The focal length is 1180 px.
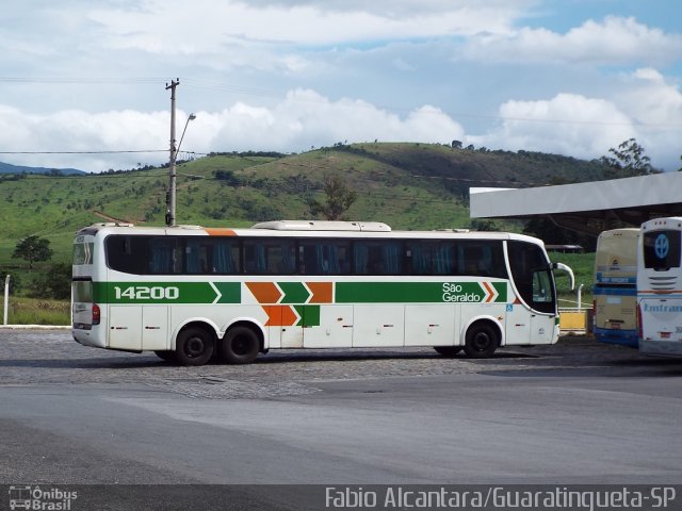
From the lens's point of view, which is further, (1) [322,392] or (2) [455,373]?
(2) [455,373]

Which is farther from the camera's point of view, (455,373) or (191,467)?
(455,373)

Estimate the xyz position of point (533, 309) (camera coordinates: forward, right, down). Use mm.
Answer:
(28875, 4692, 1313)

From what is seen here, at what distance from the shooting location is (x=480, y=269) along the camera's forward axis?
1123 inches

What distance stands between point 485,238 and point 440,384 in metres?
7.73

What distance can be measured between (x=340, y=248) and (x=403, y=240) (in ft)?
5.14

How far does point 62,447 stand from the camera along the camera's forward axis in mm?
12328

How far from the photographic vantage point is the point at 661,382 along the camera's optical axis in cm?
2205

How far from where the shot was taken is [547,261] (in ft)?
96.3

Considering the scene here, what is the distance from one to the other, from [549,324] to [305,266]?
6.41 metres

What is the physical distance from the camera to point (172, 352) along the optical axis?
26.6 m

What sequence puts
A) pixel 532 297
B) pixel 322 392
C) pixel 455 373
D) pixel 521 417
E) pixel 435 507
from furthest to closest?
1. pixel 532 297
2. pixel 455 373
3. pixel 322 392
4. pixel 521 417
5. pixel 435 507

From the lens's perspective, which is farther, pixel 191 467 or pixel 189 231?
pixel 189 231

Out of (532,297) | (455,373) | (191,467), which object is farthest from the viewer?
(532,297)

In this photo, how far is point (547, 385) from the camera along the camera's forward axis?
2116 cm

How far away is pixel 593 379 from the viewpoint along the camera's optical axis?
897 inches

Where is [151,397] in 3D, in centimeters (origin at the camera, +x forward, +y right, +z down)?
(1894, -303, 228)

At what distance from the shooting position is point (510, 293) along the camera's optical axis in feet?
94.2

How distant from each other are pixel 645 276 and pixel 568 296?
134ft

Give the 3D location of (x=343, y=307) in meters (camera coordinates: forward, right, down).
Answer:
(27.19, 0.06, 1.19)

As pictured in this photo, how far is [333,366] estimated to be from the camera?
26.3 meters

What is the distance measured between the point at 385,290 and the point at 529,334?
3.95m

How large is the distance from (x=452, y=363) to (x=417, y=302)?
1.79 m
